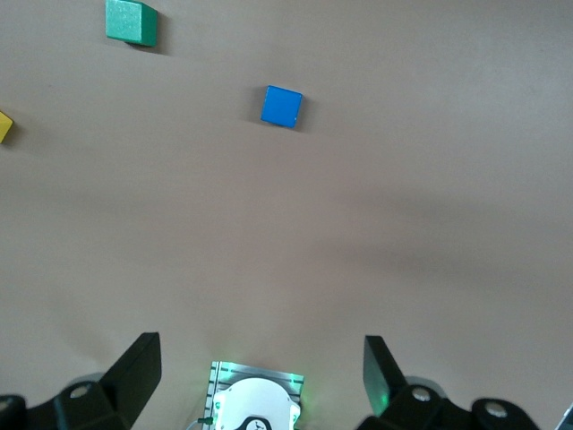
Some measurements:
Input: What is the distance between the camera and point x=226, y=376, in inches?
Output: 28.8 inches
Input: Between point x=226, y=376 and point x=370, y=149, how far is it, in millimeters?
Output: 548 millimeters
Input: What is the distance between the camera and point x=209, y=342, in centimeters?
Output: 70.3 centimeters
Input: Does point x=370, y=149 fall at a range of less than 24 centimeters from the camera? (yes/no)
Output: no
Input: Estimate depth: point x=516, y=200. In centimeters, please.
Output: 58.8 centimeters
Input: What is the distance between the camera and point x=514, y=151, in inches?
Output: 22.1 inches
